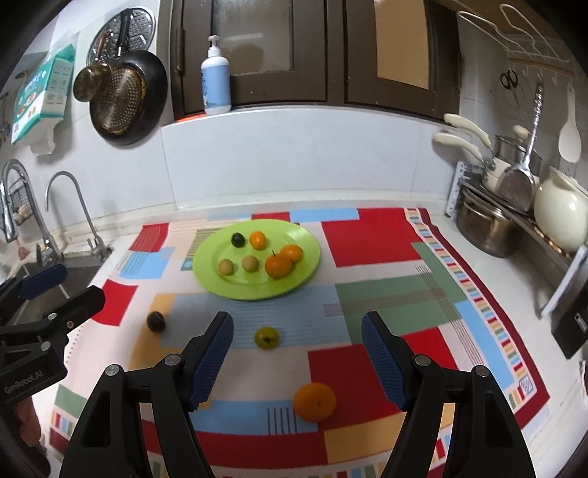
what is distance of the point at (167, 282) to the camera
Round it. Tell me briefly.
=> The point at (167, 282) sits 34 centimeters from the camera.
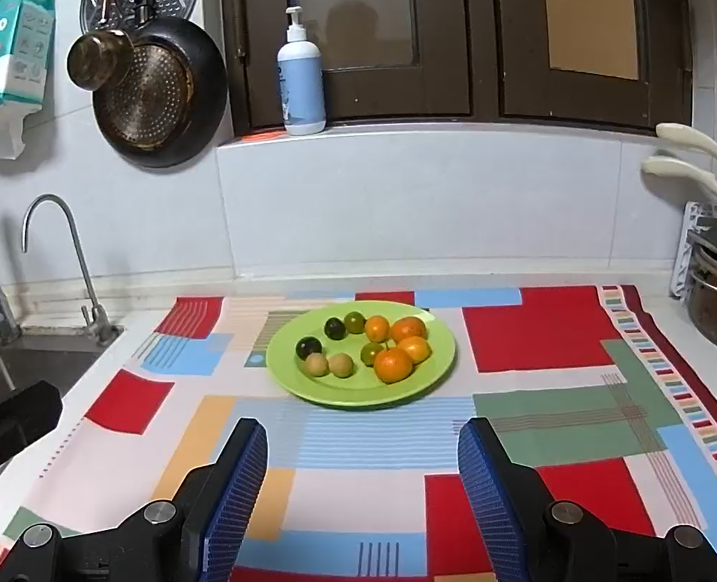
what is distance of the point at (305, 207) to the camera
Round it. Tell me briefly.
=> The point at (305, 207) sits 61 centimeters from the camera.
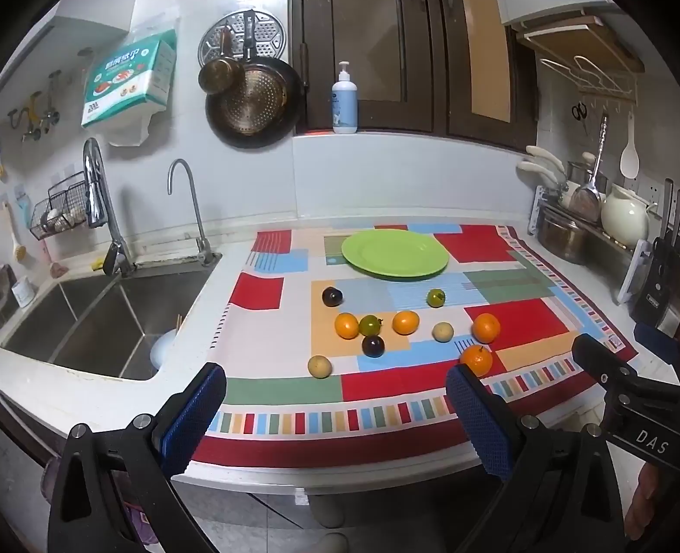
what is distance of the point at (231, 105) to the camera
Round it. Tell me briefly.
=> The point at (231, 105) sits 45 centimeters from the camera.
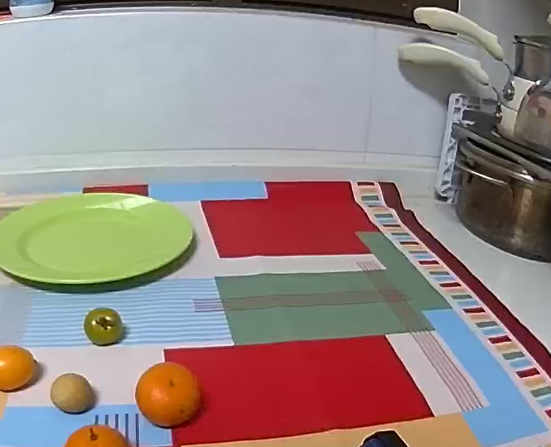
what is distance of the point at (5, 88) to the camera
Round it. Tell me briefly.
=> The point at (5, 88) sits 57 centimeters from the camera.
